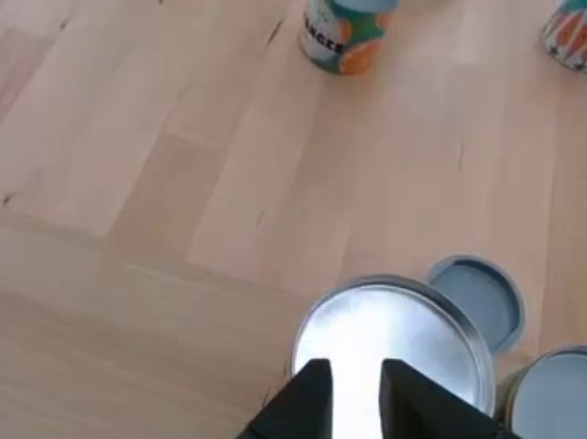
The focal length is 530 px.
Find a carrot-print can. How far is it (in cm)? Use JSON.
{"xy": [346, 23], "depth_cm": 36.7}
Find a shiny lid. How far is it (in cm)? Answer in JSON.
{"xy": [382, 318], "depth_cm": 17.7}
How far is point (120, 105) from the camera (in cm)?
35.7
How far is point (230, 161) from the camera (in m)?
0.36
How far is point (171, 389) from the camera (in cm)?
24.8
